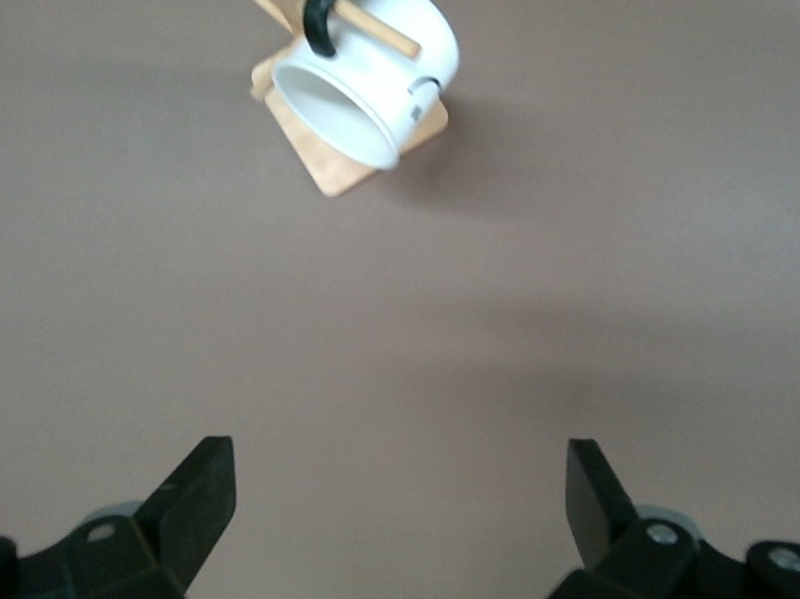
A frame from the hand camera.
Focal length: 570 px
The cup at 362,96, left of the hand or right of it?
That's left.
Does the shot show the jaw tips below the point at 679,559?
No.
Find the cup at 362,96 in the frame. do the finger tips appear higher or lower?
In the frame, the finger tips appear lower than the cup at 362,96.
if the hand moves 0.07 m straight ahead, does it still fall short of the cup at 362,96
Yes
